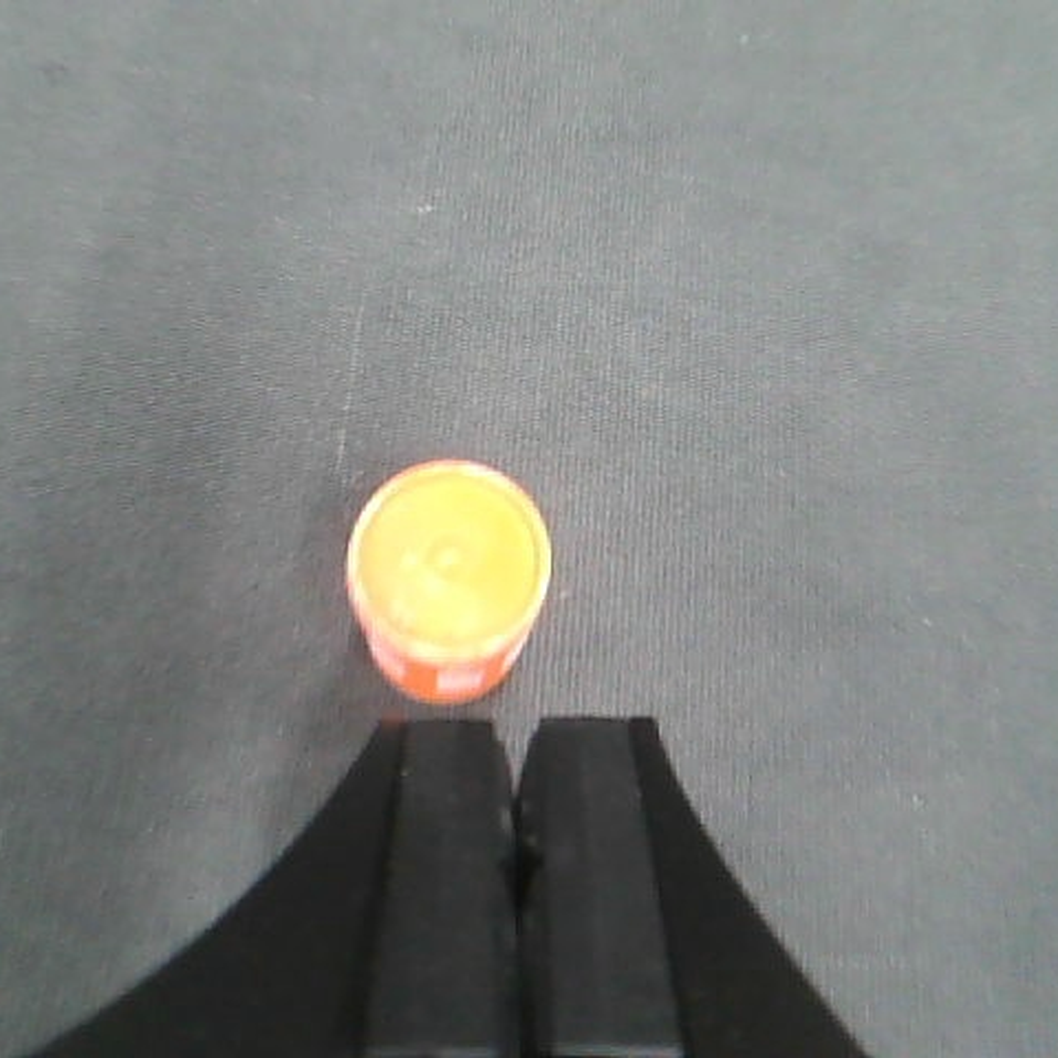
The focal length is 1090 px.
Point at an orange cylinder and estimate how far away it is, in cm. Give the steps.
Pixel: (450, 549)
Endpoints: (353, 533), (532, 623)
Apparent size = sqrt((532 - 353)**2 + (623 - 533)**2) = 200 px
Real size ~ 4.5 cm
Distance = focal length * real size / apparent size = 1090 * 4.5 / 200 = 24.5 cm
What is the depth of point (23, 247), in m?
0.351
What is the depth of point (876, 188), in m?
0.371
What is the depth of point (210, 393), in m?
0.335
